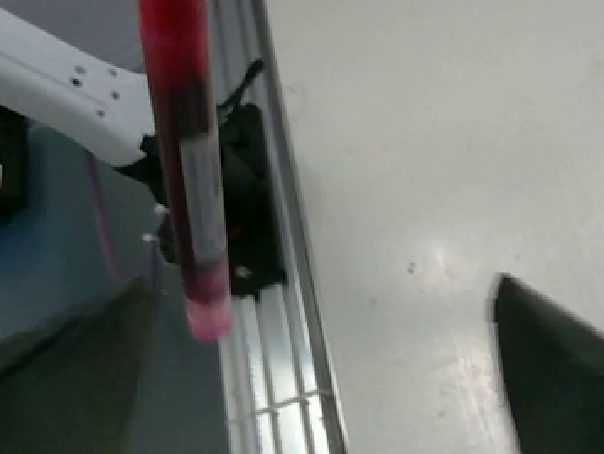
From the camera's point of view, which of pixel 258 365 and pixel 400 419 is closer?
pixel 400 419

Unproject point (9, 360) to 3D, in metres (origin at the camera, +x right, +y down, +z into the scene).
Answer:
(-0.042, 0.019, 0.099)

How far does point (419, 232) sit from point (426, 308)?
64 millimetres

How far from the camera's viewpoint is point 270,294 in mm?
586

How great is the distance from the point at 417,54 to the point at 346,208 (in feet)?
0.52

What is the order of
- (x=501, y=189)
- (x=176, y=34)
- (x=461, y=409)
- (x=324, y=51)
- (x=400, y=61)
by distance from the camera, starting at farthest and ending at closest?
(x=324, y=51) > (x=400, y=61) > (x=501, y=189) > (x=461, y=409) > (x=176, y=34)

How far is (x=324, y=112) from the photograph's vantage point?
0.63 metres

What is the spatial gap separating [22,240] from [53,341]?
77.1cm

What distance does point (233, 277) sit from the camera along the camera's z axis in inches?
23.71

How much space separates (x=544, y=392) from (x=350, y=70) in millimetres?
554

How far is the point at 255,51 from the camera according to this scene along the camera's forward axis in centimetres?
71.4

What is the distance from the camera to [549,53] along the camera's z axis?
1.721 ft

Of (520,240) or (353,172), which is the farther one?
(353,172)

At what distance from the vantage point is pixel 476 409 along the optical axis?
0.46m

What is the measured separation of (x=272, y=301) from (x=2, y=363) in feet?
1.59

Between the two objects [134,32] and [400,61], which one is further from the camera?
[134,32]

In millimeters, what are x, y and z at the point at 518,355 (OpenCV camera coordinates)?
(43, 25, 128)

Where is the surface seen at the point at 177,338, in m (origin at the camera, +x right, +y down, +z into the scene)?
(-0.114, 0.103, 0.626)

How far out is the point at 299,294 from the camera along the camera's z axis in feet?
1.85

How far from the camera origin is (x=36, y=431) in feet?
0.33

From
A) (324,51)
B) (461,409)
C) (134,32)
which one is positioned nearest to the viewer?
(461,409)

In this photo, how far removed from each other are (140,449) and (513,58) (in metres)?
0.47

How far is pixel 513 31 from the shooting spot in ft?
1.81
